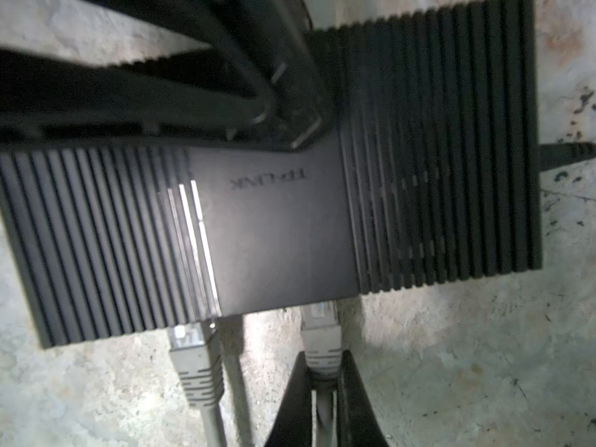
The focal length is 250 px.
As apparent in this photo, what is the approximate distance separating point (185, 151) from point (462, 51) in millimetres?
74

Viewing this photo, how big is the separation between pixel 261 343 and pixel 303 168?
69 mm

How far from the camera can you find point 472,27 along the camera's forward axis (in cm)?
5.8

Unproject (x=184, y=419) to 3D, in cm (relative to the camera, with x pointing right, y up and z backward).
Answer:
(-4.6, -7.5, -11.0)

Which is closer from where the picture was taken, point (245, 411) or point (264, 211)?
point (264, 211)

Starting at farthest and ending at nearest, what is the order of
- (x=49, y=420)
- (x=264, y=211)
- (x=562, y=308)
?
(x=49, y=420), (x=562, y=308), (x=264, y=211)

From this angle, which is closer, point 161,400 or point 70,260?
point 70,260

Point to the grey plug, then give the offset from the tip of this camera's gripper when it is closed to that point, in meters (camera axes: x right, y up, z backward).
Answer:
[321,340], offset (-0.001, 0.014, 0.014)

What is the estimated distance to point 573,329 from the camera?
0.090 m

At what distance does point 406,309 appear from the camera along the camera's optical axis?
9.5 centimetres

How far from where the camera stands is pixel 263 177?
67 mm

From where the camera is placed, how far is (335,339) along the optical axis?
3.15 inches

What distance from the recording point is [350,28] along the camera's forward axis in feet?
0.199

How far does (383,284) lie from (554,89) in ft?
0.297

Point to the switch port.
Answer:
[319, 297]

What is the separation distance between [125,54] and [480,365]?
0.170 m

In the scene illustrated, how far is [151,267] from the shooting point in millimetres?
73

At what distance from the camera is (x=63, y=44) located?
0.092 m

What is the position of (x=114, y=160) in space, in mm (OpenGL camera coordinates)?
(-47, 15, -70)
